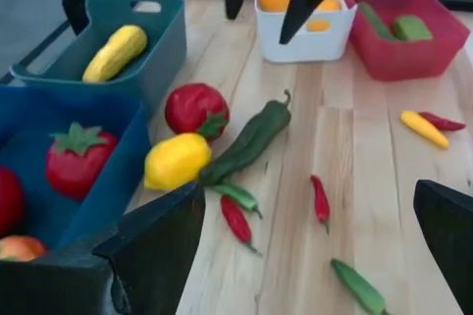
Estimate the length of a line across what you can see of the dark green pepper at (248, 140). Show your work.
Real span ≈ 3.1 cm
Edges: (240, 133), (261, 153)
Apparent span = √((261 − 240)² + (153 − 133)²) = 29 px
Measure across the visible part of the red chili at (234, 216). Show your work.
Real span ≈ 5.9 cm
Edges: (223, 195), (251, 249)
Apparent span = √((251 − 223)² + (249 − 195)²) = 61 px
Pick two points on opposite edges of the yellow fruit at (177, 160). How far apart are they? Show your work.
Real span ≈ 6.5 cm
Edges: (144, 174), (209, 148)
Apparent span = √((209 − 144)² + (174 − 148)²) = 70 px
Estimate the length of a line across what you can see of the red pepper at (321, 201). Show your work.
Real span ≈ 5.1 cm
Edges: (317, 177), (325, 226)
Apparent span = √((325 − 317)² + (226 − 177)²) = 50 px
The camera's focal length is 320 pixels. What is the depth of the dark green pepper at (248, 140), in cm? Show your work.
Distance from the camera = focal length × real span / apparent span = 320 × 3.1 / 29 = 34.2 cm
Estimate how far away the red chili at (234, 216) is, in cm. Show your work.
Distance from the camera = focal length × real span / apparent span = 320 × 5.9 / 61 = 31.0 cm
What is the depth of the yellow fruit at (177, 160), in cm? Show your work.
Distance from the camera = focal length × real span / apparent span = 320 × 6.5 / 70 = 29.7 cm
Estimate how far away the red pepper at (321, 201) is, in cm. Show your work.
Distance from the camera = focal length × real span / apparent span = 320 × 5.1 / 50 = 32.6 cm
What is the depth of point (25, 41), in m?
2.093
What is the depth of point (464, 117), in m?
0.399
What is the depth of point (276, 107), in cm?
36.2
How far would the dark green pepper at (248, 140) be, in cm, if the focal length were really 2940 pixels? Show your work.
Distance from the camera = focal length × real span / apparent span = 2940 × 3.1 / 29 = 314.3 cm
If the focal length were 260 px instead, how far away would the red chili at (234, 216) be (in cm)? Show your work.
Distance from the camera = focal length × real span / apparent span = 260 × 5.9 / 61 = 25.1 cm
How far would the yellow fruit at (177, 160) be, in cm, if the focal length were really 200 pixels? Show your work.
Distance from the camera = focal length × real span / apparent span = 200 × 6.5 / 70 = 18.6 cm
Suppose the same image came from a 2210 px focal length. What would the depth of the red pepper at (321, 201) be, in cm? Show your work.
Distance from the camera = focal length × real span / apparent span = 2210 × 5.1 / 50 = 225.4 cm
